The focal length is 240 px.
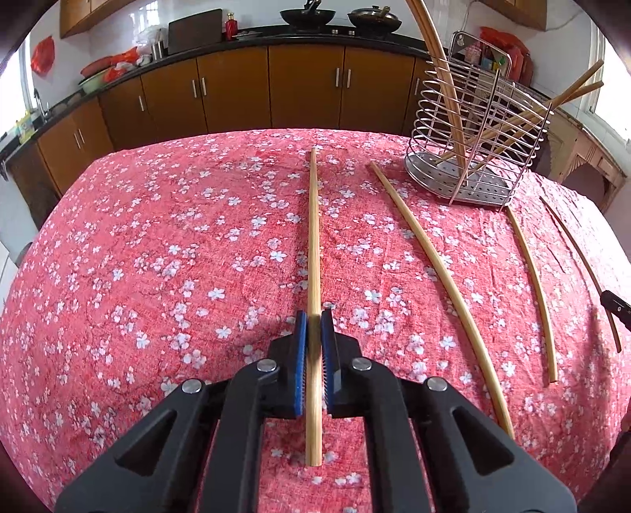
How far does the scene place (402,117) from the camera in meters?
1.162

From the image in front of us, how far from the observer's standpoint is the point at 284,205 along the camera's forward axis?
7.51 inches

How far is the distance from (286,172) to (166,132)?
143.0 cm

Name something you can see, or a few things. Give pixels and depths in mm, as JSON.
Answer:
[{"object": "counter", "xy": [158, 237], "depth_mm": 166}]

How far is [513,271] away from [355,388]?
0.181m

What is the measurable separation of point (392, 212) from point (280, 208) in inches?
3.61

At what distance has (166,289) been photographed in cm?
13.7

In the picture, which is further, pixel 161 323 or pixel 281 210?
pixel 281 210

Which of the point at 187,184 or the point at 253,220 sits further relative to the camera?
the point at 187,184

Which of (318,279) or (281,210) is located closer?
(318,279)

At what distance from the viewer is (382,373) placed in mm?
72

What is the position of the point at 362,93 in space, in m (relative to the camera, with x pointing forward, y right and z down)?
(1.061, 0.253, -0.858)

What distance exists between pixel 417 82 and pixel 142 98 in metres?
1.557

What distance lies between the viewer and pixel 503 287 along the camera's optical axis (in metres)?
0.146

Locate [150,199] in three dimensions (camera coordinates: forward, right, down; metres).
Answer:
(0.196, -0.162, -0.056)

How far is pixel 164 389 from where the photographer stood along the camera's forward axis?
9.8 cm

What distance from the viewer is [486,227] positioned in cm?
18.9

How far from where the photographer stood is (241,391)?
2.48 inches
